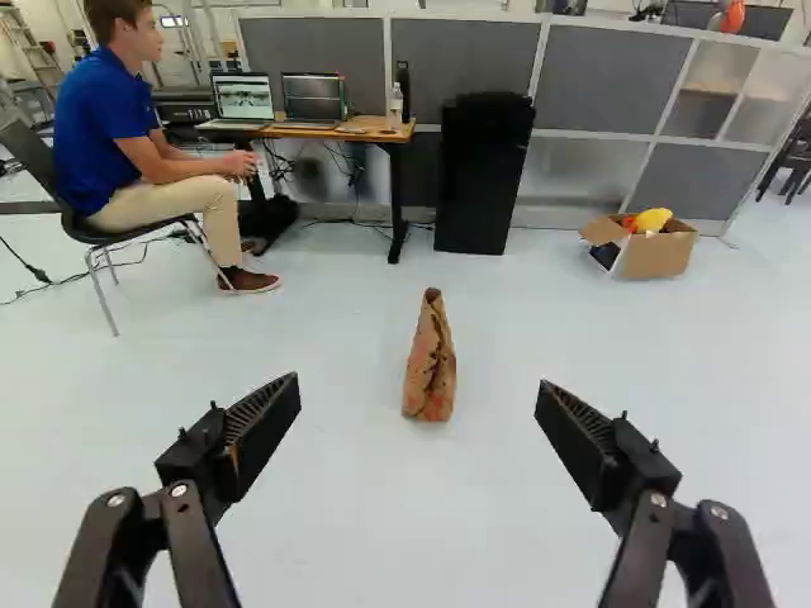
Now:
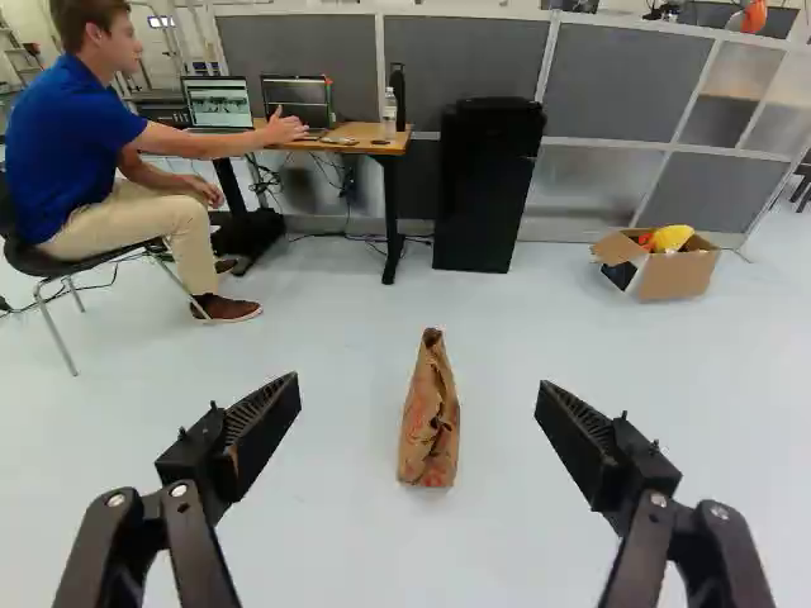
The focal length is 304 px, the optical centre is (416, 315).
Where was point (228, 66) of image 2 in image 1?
[249, 64]
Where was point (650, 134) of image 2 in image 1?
[635, 127]
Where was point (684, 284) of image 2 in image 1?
[665, 264]
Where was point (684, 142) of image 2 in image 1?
[667, 134]
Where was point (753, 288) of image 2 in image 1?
[732, 270]
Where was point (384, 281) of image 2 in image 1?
[390, 261]
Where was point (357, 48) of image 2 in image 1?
[367, 48]
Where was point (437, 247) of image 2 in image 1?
[438, 232]
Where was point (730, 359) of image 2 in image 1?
[702, 328]
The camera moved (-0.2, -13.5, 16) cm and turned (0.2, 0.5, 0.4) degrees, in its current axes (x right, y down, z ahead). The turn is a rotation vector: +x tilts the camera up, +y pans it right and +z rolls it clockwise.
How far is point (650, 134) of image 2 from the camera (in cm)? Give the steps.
In image 1: (635, 127)
Lens distortion: small
Without the rotation = (635, 127) rotated by (-0.2, -0.5, -0.4) degrees = (629, 128)
Shift in x = 629 - 650 = -21 px
Pixels from centre = 629 - 416 = 213 px
Depth = (focal length * move right - pixels from centre * move ahead) / shift = (304 * (-0.2) - 213 * 16) / (-21) = (-60.8 - 3408) / (-21) = -3468.8 / (-21) = 165.2 cm
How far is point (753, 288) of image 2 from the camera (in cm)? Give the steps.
In image 1: (732, 270)
Lens distortion: too large to triangulate
Depth by eye: about 173.9 cm
